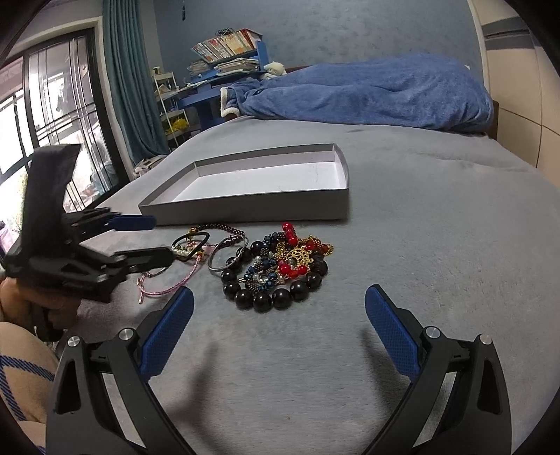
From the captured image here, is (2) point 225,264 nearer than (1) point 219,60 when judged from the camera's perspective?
Yes

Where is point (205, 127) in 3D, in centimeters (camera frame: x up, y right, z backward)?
(98.9, -69.8, -184.8)

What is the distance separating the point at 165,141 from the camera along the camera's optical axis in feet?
6.319

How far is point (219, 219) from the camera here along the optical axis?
257mm

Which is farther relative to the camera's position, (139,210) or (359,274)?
(139,210)

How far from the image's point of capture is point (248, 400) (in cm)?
9.6

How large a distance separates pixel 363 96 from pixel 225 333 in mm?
1021

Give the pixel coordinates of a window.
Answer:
(45, 115)

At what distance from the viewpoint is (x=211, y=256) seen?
8.47 inches

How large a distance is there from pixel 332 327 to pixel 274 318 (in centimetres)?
4.2

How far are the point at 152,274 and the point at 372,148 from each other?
493 mm

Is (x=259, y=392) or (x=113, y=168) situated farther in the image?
(x=113, y=168)

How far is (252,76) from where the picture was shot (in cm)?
131.3

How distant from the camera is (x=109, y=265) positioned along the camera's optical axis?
116mm

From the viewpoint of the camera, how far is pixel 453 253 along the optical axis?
156mm

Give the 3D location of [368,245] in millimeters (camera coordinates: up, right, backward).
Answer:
(-16, 86, -191)

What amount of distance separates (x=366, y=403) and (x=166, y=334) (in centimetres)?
11.1

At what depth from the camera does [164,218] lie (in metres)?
0.275
